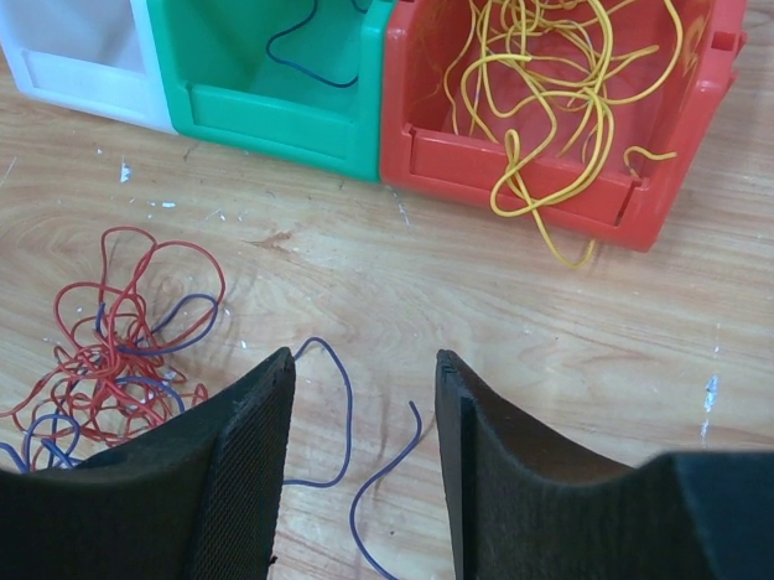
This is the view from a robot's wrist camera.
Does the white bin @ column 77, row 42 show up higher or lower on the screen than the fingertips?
Higher
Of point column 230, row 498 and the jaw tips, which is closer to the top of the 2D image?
The jaw tips
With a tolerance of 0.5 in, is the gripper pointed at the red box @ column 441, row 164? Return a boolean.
False
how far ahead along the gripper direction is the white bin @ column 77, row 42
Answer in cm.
Roughly 25 cm
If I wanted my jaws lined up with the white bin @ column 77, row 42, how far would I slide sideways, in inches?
Left 7 in
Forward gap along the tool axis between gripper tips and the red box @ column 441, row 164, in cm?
Roughly 11 cm
